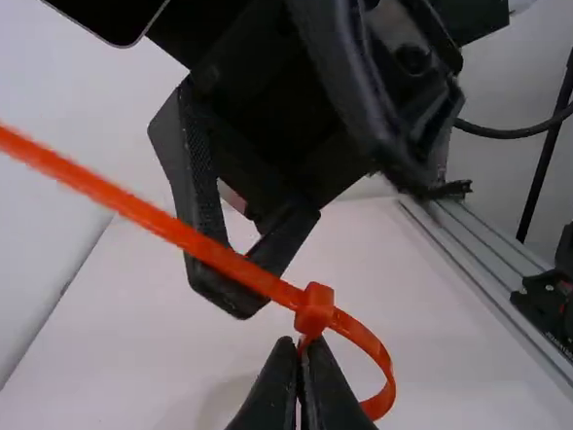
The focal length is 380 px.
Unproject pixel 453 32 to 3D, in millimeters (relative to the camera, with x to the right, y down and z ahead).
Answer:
(87, -95, 193)

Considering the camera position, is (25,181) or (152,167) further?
(152,167)

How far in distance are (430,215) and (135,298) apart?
58.6cm

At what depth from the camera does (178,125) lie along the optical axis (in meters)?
0.111

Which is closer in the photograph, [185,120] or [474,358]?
[185,120]

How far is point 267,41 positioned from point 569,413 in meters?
0.498

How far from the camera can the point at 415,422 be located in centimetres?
40.4

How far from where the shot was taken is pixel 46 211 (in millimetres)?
668

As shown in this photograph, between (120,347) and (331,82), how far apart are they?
0.566m

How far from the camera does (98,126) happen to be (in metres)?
0.807

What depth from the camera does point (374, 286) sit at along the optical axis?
2.044 feet

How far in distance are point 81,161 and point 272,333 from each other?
58.0 centimetres

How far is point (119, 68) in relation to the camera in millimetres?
761

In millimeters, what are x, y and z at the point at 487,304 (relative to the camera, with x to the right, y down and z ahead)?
(303, 134, 558)

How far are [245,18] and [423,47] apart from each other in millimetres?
54

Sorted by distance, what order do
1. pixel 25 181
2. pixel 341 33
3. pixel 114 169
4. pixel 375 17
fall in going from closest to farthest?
pixel 341 33 → pixel 375 17 → pixel 25 181 → pixel 114 169

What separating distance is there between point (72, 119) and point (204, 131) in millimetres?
812

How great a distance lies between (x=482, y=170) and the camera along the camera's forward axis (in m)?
0.894

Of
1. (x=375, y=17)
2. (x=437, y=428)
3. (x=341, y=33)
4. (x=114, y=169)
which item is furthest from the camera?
(x=114, y=169)

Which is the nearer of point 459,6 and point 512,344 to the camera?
point 459,6

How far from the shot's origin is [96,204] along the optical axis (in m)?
0.863

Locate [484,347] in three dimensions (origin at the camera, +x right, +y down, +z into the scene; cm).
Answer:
(26.1, 17.5, 48.8)

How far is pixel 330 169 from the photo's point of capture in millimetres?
144
